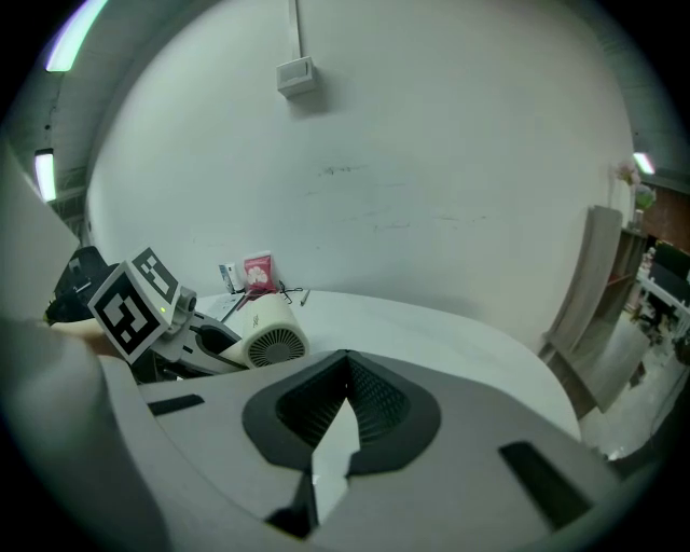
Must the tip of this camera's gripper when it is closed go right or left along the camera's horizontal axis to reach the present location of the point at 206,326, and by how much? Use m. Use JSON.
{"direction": "left", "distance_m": 0.166}

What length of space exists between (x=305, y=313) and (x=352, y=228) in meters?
0.239

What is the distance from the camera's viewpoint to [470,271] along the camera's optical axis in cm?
39.9

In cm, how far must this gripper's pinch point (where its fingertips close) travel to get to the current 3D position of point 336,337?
20.9

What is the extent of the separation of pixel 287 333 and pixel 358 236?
309mm

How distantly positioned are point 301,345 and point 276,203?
0.376 metres

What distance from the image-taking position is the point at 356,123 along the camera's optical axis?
0.965 ft

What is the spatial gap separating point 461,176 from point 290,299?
549 mm

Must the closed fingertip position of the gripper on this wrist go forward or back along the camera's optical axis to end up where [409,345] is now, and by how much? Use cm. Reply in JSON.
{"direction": "forward", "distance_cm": 15.7}

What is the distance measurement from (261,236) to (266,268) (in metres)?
0.096

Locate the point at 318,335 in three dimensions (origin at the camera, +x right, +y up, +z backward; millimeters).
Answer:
(-57, -125, -312)

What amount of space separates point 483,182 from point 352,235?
36.7 centimetres

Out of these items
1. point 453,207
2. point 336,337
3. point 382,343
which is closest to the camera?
point 382,343

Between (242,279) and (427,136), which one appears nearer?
(427,136)

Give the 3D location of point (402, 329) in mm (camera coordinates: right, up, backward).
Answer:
(109, -110, -301)

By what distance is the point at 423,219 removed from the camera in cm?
36.8

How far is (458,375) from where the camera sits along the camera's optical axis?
191 mm

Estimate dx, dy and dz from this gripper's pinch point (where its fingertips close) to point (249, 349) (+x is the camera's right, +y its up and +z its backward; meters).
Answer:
(-0.088, -0.022, -0.030)

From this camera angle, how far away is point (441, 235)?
37.6 centimetres

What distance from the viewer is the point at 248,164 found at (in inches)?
13.89

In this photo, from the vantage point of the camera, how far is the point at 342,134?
1.012 feet

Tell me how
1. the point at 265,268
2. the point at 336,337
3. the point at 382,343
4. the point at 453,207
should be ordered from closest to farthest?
1. the point at 382,343
2. the point at 336,337
3. the point at 453,207
4. the point at 265,268

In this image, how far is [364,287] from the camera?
1.496 feet

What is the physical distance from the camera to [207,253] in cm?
48.4

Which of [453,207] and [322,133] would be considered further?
[453,207]

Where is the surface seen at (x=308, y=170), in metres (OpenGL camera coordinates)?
(-0.092, 0.248, -0.352)
